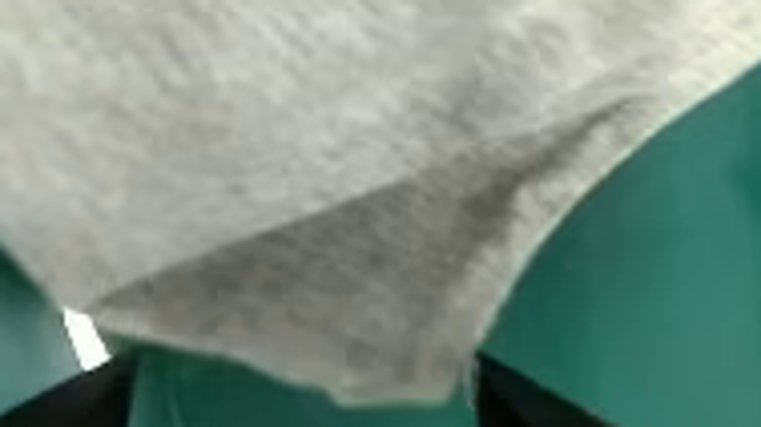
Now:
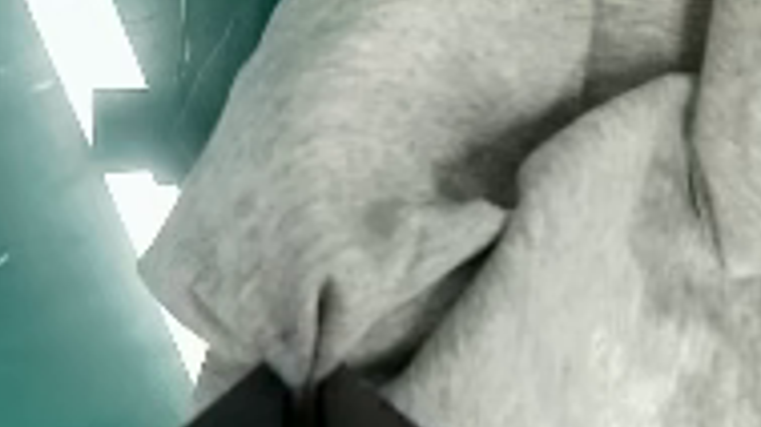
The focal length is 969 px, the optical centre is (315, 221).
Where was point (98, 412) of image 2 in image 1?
out of view
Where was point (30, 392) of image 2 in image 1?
out of view
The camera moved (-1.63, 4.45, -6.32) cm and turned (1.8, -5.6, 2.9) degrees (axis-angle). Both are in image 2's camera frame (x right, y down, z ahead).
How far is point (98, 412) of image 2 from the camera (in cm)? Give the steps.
In image 1: out of view, so can't triangulate
Depth: about 28.9 cm
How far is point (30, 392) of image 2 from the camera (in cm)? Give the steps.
In image 1: out of view, so can't triangulate
Depth: about 28.5 cm
